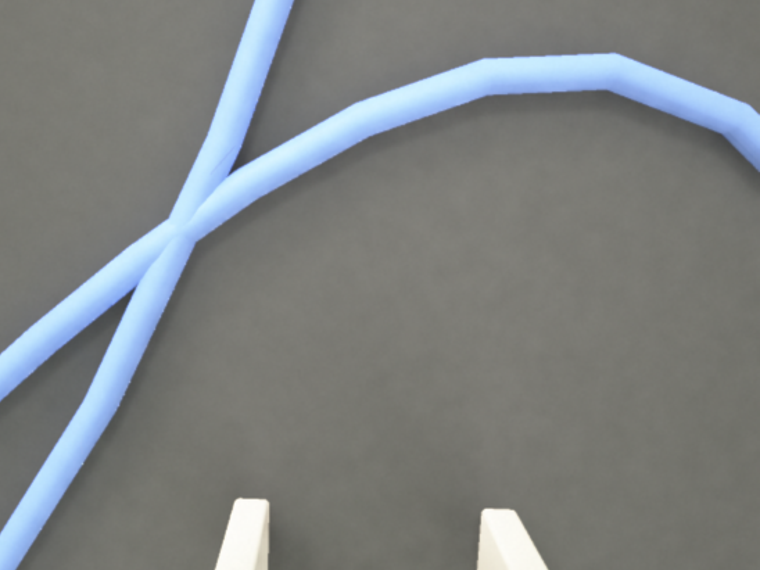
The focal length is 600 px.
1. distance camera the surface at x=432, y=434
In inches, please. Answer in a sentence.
The depth is 4.3 inches.
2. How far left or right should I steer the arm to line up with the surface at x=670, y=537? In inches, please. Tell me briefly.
2.2 inches right to line up with the surface at x=670, y=537.
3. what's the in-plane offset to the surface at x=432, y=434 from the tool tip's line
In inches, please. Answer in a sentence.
It needs 0.4 inches right and 0.8 inches up.
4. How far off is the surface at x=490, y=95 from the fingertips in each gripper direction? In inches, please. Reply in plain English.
0.7 inches right, 3.1 inches up and 0.2 inches forward to reach the surface at x=490, y=95.
